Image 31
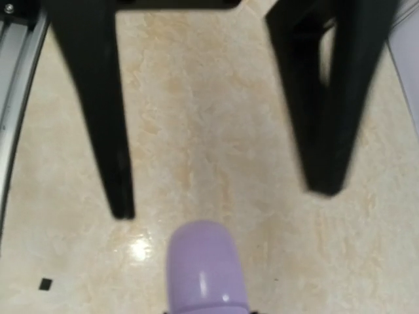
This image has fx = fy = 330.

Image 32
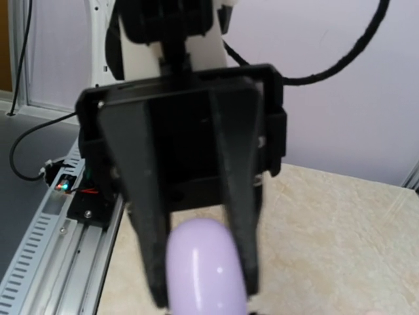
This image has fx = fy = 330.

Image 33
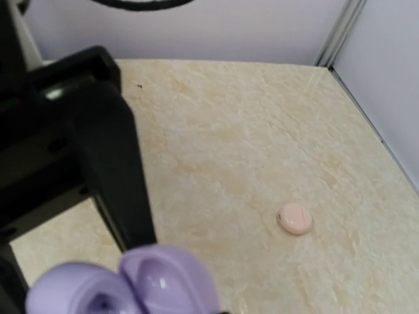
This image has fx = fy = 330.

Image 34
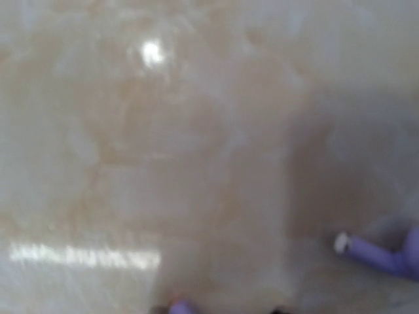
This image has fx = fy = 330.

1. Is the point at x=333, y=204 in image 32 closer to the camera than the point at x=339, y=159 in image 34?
no
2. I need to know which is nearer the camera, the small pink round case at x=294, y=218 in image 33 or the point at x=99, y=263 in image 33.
the point at x=99, y=263 in image 33
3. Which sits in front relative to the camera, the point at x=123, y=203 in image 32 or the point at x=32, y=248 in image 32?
the point at x=32, y=248 in image 32
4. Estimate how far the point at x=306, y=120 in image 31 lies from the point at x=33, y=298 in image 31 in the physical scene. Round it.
29 centimetres
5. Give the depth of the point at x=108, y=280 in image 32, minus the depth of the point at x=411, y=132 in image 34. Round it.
35 centimetres
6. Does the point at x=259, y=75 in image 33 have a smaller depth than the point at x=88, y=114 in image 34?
no
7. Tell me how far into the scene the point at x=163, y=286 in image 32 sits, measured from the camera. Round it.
10 centimetres
